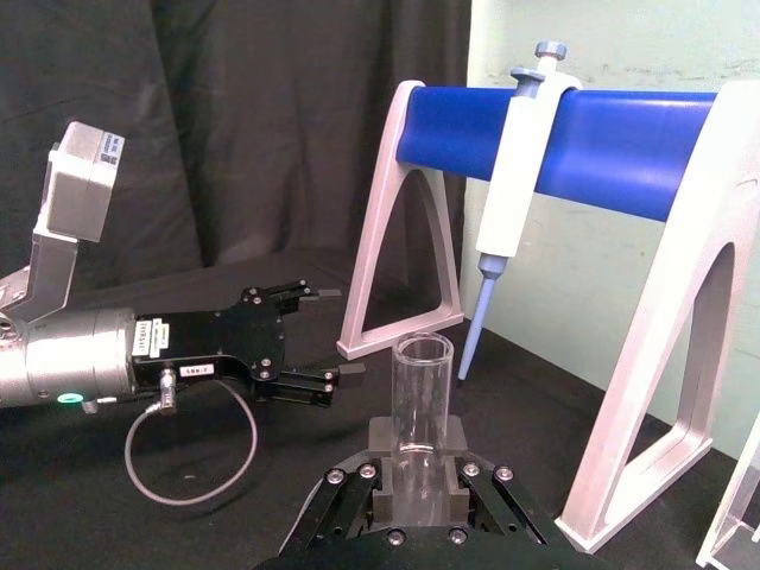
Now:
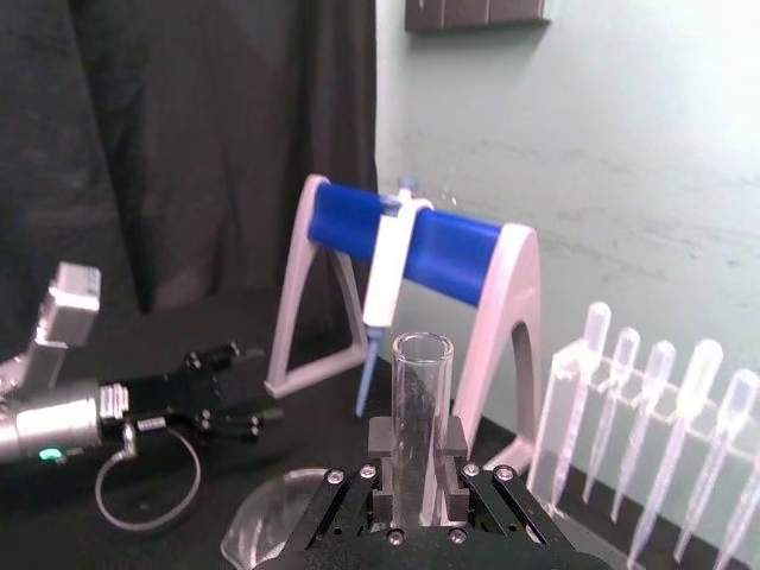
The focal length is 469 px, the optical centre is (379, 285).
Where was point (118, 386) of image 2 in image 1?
[158, 321]
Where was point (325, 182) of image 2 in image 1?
[421, 86]
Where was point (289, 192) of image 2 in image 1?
[366, 137]
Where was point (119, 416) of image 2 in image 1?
[156, 356]
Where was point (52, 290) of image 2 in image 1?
[51, 154]
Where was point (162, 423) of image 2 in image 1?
[210, 371]
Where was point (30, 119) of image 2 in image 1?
[86, 34]
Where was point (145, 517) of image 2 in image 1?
[189, 490]
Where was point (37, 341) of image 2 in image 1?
[39, 232]
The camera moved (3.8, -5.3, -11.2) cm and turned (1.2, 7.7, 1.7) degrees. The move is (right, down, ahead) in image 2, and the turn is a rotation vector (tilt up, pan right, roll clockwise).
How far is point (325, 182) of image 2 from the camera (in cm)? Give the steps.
Match in image 1: (421, 86)
Lens distortion: small
Without the rotation = (421, 86) rotated by (-1.2, -7.7, -1.7) degrees = (352, 98)
Parallax in y = 98 - 182 = -84 px
Pixels from centre = 98 - 285 = -187 px
Depth = (focal length * move down - pixels from centre * move ahead) / parallax = (469 * (-5.3) - (-187) * (-11.2)) / (-84) = (-2485.7 - 2094.4) / (-84) = -4580.1 / (-84) = 54.5 cm
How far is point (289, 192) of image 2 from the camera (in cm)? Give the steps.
Match in image 1: (366, 137)
Lens distortion: small
Without the rotation = (366, 137) rotated by (-1.2, -7.7, -1.7) degrees = (298, 147)
Parallax in y = 147 - 192 = -45 px
Pixels from centre = 147 - 285 = -138 px
Depth = (focal length * move down - pixels from centre * move ahead) / parallax = (469 * (-5.3) - (-138) * (-11.2)) / (-45) = (-2485.7 - 1545.6) / (-45) = -4031.3 / (-45) = 89.6 cm
